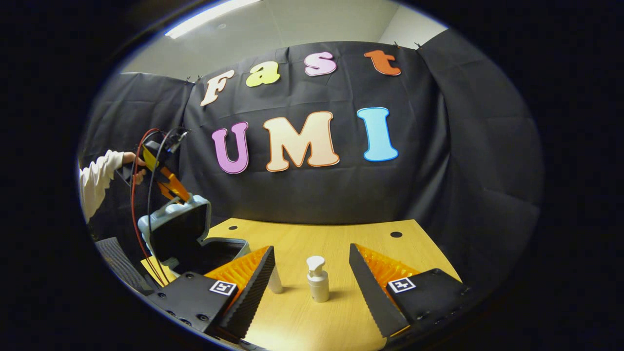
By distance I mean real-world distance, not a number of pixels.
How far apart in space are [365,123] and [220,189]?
0.988 meters

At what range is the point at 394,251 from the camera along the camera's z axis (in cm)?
48.2

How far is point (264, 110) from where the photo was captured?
832 millimetres

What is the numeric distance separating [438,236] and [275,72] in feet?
5.378

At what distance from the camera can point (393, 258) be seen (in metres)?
0.445

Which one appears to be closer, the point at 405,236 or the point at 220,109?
the point at 405,236

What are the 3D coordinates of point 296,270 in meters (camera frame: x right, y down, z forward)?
(-0.054, 0.358, 0.460)

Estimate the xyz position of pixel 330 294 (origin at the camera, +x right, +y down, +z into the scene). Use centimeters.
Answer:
(5.4, 36.7, 32.8)

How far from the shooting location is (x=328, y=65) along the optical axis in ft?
2.558

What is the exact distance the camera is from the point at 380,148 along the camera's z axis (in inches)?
27.99

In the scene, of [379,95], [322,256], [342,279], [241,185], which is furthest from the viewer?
[241,185]

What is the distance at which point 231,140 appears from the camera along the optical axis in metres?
0.856

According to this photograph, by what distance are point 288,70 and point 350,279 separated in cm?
130.6

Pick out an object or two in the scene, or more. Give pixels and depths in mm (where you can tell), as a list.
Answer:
- pale blue suitcase (178, 229)
- wooden table (341, 238): 658 mm
- white sleeve (100, 178)
- white pump bottle (318, 282): 265 mm

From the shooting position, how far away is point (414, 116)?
657mm

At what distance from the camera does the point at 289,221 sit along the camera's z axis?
86.1 centimetres

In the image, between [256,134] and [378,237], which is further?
[256,134]

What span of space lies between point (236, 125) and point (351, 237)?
0.939m
